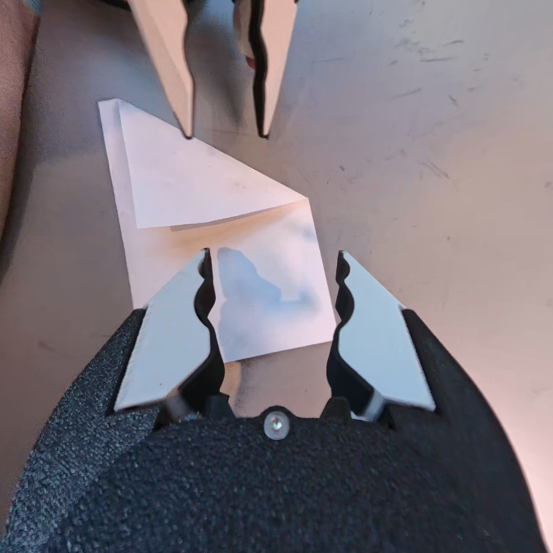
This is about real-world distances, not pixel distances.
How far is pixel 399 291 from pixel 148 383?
16.6 centimetres

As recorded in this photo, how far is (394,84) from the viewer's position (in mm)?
187

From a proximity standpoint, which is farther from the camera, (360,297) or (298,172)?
(298,172)

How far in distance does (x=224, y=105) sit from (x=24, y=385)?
26.0 cm

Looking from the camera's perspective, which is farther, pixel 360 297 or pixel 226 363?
pixel 226 363

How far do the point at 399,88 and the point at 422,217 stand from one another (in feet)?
0.353

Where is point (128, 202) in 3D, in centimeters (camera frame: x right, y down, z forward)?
(-11.6, -5.8, 18.2)

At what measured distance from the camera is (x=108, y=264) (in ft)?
0.580

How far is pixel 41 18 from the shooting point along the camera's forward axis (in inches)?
7.84

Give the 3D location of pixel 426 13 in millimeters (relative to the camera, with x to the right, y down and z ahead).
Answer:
(124, -217, 192)

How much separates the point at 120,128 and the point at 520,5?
1.123 ft

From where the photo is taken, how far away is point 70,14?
0.198 metres

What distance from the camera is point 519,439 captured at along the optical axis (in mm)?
158

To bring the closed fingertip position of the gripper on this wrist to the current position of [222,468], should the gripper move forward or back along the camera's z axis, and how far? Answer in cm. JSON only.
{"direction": "back", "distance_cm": 10.7}

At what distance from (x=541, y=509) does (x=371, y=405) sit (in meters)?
0.211

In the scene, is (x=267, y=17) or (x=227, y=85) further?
(x=227, y=85)

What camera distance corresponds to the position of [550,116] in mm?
181

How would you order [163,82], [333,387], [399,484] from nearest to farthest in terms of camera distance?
[399,484]
[333,387]
[163,82]

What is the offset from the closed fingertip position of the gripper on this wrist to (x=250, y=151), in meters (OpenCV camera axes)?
(-0.021, -0.085, 0.031)

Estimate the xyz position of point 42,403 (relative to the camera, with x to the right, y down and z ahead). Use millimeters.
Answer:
(-169, 91, 167)

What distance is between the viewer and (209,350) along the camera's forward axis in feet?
0.241

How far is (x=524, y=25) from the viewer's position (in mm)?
189

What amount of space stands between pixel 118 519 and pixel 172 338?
1.72 inches

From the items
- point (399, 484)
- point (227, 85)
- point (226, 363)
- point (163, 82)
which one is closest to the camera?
point (399, 484)

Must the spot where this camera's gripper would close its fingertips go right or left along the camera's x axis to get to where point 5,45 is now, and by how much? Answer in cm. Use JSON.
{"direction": "left", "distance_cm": 20.0}

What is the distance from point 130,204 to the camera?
0.181 meters

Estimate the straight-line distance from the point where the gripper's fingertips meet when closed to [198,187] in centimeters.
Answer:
8.7
